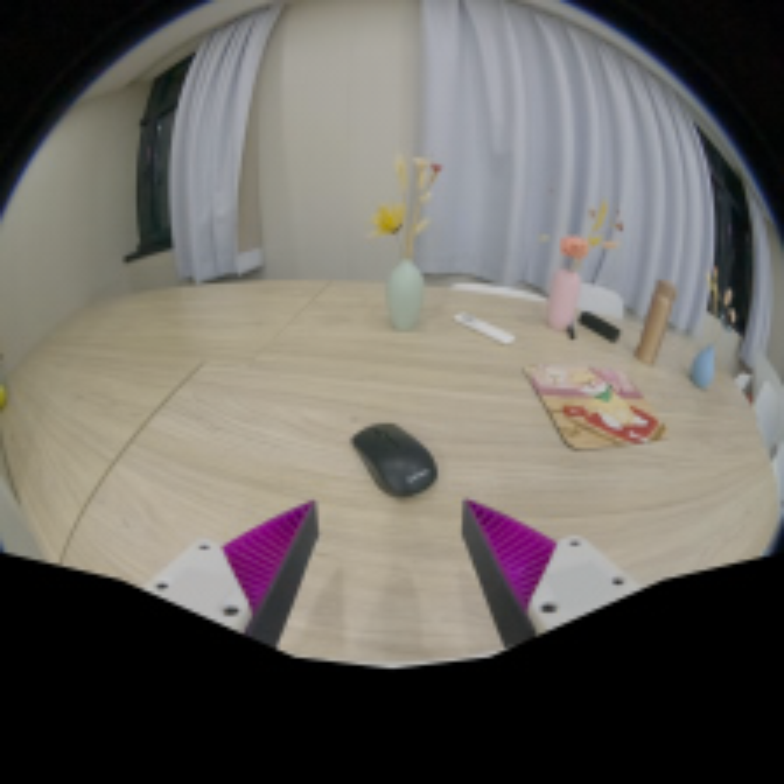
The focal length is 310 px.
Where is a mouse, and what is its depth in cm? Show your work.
Location: (397, 463)
Endpoints: (373, 471), (419, 446)
Apparent span = √((419 - 373)² + (471 - 446)²) = 52 px
Physical span ≈ 5.2 cm
Depth = focal length · physical span / apparent span = 310 · 5.2 / 52 = 31.0 cm
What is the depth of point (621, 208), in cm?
82.4
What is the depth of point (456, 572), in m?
0.226
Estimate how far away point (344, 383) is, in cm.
44.6
